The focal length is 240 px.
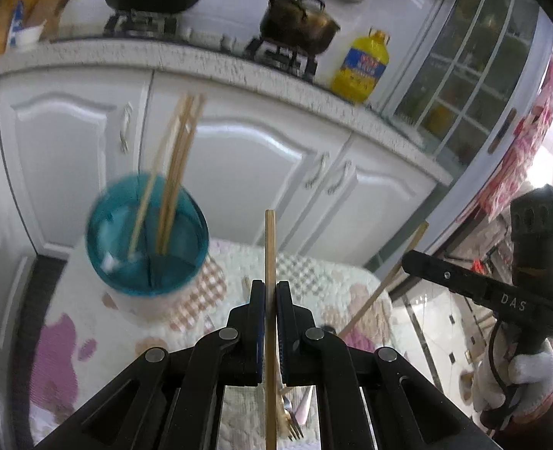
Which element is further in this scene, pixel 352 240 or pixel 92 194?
pixel 352 240

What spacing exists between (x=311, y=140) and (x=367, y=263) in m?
0.686

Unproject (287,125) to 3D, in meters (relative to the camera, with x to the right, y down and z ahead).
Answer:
(0.025, -0.207, 0.464)

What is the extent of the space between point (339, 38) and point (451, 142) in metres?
0.622

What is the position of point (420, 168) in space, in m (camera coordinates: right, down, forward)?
(0.445, -0.178, 0.617)

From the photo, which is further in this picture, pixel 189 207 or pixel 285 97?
pixel 285 97

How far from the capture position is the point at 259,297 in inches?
4.11

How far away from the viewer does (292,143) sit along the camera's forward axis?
1.644ft

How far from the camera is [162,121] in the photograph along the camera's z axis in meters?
0.395

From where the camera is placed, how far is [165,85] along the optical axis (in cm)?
34.4

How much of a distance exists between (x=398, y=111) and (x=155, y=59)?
1.051 metres

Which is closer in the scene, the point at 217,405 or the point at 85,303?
the point at 217,405

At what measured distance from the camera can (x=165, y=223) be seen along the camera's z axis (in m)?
0.233

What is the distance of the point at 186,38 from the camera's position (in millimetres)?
357

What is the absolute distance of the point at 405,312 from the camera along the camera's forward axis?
1237 millimetres

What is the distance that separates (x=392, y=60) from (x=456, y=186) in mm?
687

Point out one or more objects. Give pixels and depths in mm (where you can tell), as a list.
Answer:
- wooden chopstick [270, 247]
- yellow oil bottle [362, 70]: 740 mm

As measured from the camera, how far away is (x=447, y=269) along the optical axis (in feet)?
0.456
